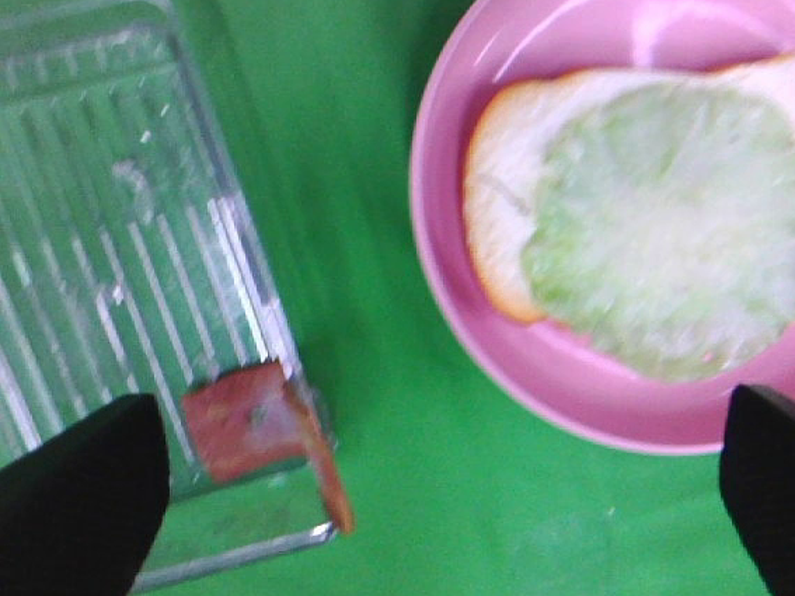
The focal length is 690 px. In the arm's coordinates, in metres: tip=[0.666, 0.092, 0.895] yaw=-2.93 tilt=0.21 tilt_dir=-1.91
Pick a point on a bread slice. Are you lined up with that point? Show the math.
Bread slice: pixel (529, 111)
Where the gripper would land: (394, 263)
Error right in the picture ~ 0.047 m
Error up in the picture ~ 0.060 m
Picture right, in the arm's axes = (cos(yaw), sin(yaw)) = (cos(-2.93), sin(-2.93)) = (-0.978, -0.210)
Picture up, in the arm's axes = (-sin(yaw), cos(yaw)) = (0.210, -0.978)
Move = error right * picture right + error up * picture up = 0.047 * (-0.978, -0.210) + 0.060 * (0.210, -0.978) = (-0.033, -0.069) m
Goal = tip + move = (0.666, 0.092) + (-0.033, -0.069) = (0.633, 0.023) m
Length of the move = sqrt((-0.033)**2 + (-0.069)**2) = 0.076 m
Lined up (within 0.02 m)? 0.076 >= 0.02, so no
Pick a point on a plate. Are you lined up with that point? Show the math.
Plate: pixel (567, 10)
Where the gripper would land: (394, 263)
Error right in the picture ~ 0.064 m
Error up in the picture ~ 0.096 m
Picture right, in the arm's axes = (cos(yaw), sin(yaw)) = (cos(-2.93), sin(-2.93)) = (-0.978, -0.210)
Picture up, in the arm's axes = (-sin(yaw), cos(yaw)) = (0.210, -0.978)
Move = error right * picture right + error up * picture up = 0.064 * (-0.978, -0.210) + 0.096 * (0.210, -0.978) = (-0.042, -0.107) m
Goal = tip + move = (0.666, 0.092) + (-0.042, -0.107) = (0.624, -0.015) m
Length of the move = sqrt((-0.042)**2 + (-0.107)**2) = 0.115 m
Lined up (within 0.02 m)? 0.115 >= 0.02, so no
